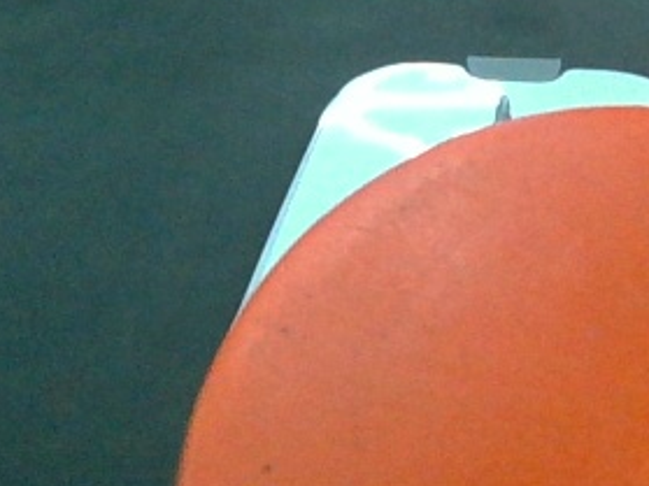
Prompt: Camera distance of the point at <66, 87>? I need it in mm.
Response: Around 699mm.

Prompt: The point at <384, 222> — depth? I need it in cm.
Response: It's 8.6cm away.

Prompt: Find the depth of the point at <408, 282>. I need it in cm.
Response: 8.1cm.

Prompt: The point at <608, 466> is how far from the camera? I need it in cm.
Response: Maybe 6.8cm.

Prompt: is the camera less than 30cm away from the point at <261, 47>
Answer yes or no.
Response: No.

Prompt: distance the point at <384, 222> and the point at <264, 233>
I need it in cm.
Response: Looks like 44.3cm.

